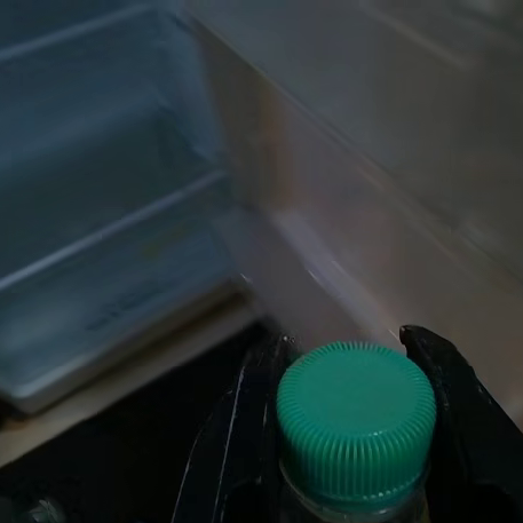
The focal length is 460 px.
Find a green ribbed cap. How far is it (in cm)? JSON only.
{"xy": [356, 409], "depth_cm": 7.3}
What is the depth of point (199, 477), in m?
0.07
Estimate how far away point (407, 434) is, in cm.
6.9
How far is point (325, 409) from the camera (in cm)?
7.4
